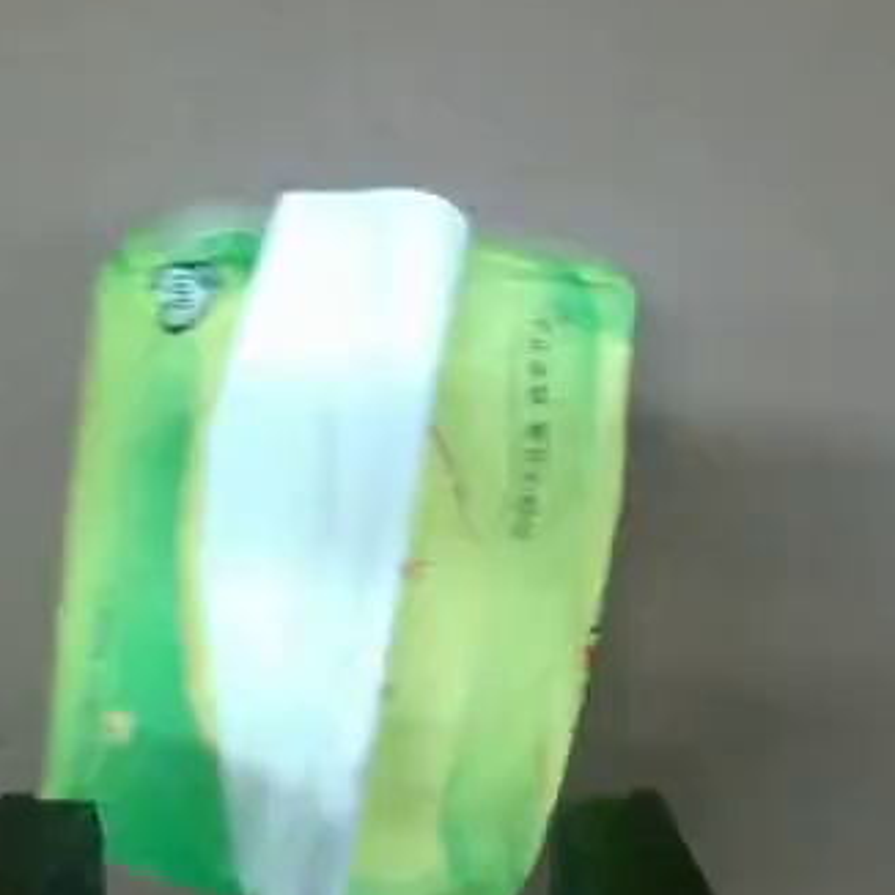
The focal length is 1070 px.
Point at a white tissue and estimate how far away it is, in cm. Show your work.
Position in the image: (341, 339)
Edge pixels: (238, 871), (363, 193)
Size in pixels = sqrt((363 - 238)**2 + (871 - 193)**2) = 689 px
True size ~ 12.3 cm
Distance from the camera = focal length * true size / size in pixels = 1070 * 12.3 / 689 = 19.1 cm
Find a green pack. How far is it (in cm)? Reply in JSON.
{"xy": [522, 468], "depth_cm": 19.3}
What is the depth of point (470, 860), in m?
0.20
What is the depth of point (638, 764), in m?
0.25
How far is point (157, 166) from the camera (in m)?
0.25
